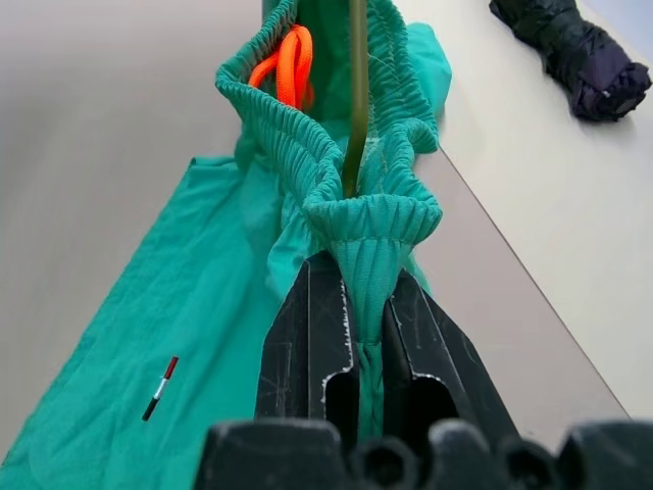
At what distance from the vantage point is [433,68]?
358 millimetres

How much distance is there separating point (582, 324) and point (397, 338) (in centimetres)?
30.1

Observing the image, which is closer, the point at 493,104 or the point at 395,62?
the point at 395,62

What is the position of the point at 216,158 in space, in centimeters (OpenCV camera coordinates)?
(-7.9, -6.5, 30.4)

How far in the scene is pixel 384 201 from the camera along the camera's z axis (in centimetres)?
7.3

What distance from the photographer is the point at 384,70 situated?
5.78 inches

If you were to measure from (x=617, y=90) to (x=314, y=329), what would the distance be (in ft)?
1.577

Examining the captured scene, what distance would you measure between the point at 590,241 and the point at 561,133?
13.5cm

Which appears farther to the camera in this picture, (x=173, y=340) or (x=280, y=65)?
(x=173, y=340)

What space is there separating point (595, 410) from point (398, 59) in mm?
265

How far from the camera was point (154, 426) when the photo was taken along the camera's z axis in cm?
20.8

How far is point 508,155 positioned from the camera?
0.385 meters

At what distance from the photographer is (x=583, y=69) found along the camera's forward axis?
1.380ft

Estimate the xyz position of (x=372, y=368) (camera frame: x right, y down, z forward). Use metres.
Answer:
(0.009, 0.022, 0.072)

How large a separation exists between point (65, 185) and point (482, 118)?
372 mm

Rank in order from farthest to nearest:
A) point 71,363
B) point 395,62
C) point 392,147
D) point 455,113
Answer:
point 455,113 → point 71,363 → point 395,62 → point 392,147

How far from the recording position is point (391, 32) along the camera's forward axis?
0.494ft

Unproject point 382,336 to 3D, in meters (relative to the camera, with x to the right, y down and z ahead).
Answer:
(0.011, 0.016, 0.071)

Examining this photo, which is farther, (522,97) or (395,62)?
(522,97)

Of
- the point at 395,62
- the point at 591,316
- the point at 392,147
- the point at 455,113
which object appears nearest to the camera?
the point at 392,147

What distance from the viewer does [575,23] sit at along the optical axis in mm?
442

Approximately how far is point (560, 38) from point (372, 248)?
1.664ft

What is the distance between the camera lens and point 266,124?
0.132 metres
